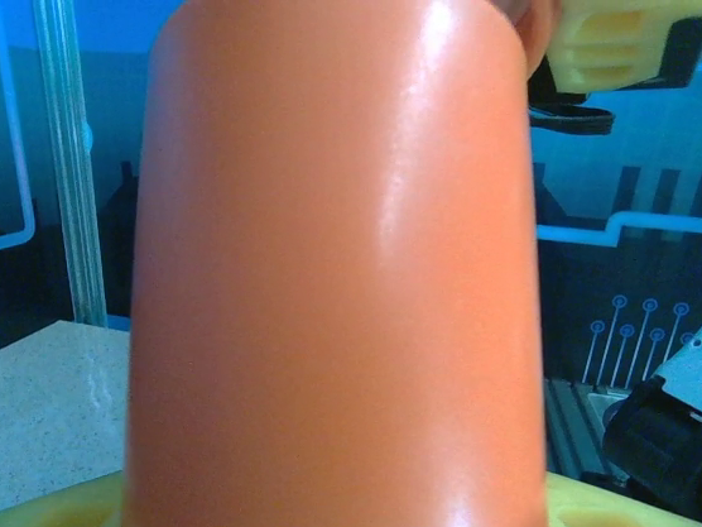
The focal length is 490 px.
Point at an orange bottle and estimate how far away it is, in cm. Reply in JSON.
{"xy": [336, 416], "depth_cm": 4.9}
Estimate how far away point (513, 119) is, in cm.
6.1
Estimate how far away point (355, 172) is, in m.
0.05
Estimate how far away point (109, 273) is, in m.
0.82
